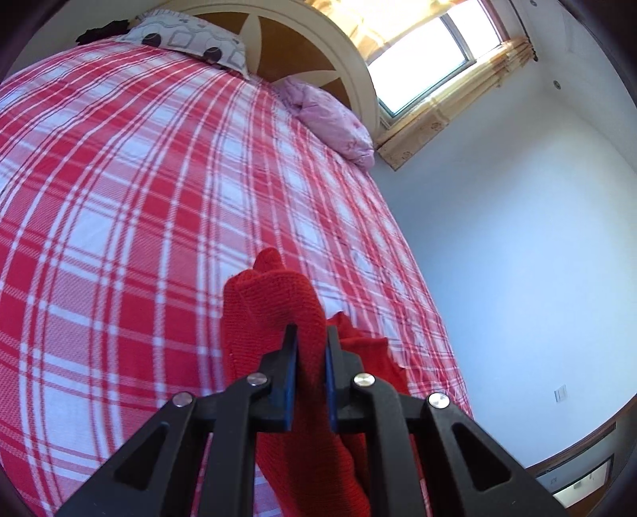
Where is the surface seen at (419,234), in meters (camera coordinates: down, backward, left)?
(-0.300, -1.865, -0.892)

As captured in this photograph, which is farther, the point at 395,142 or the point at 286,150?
the point at 395,142

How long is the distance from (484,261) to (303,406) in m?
1.783

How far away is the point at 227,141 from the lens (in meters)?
0.422

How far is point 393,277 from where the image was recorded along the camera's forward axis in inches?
25.59

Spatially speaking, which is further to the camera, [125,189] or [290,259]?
[290,259]

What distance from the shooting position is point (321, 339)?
115 millimetres

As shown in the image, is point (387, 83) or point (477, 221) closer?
point (387, 83)

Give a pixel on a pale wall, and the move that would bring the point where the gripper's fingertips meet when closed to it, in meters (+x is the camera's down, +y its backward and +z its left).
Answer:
(517, 247), offset (-0.196, -1.087, -1.416)

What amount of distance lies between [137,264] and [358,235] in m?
0.520

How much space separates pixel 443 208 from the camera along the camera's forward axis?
1739 millimetres

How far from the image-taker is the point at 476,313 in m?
1.356

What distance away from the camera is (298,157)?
637 mm

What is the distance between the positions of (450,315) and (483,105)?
1745 mm

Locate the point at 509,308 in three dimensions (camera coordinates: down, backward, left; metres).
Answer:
(0.247, -1.185, -1.292)

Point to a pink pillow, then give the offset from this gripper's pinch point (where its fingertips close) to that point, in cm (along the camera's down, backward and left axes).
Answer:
(334, 119), offset (-73.2, -83.0, -10.7)

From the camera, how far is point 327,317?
346 millimetres

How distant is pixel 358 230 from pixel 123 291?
1.859 feet

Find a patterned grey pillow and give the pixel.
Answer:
(186, 38)

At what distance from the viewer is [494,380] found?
3.692ft
